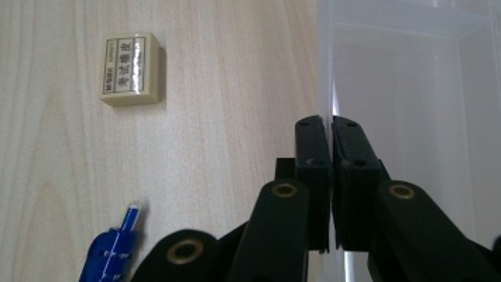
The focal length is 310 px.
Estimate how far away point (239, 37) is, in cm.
16.1
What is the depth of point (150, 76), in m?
0.139
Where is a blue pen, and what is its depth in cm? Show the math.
Pixel: (113, 244)
Endpoints: (93, 240), (132, 253)
Size in pixels = √((132 − 93)² + (253 − 240)²) = 41 px
True size ≈ 1.6 cm
Distance from the camera = focal length × true size ÷ size in pixels = 310 × 1.6 ÷ 41 = 12.1 cm
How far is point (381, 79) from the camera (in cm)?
16.2
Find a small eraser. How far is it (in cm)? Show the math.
Pixel: (129, 86)
Endpoints: (129, 33), (129, 105)
Size in pixels = 105 − 33 = 72 px
True size ≈ 3.4 cm
Distance from the camera = focal length × true size ÷ size in pixels = 310 × 3.4 ÷ 72 = 14.6 cm
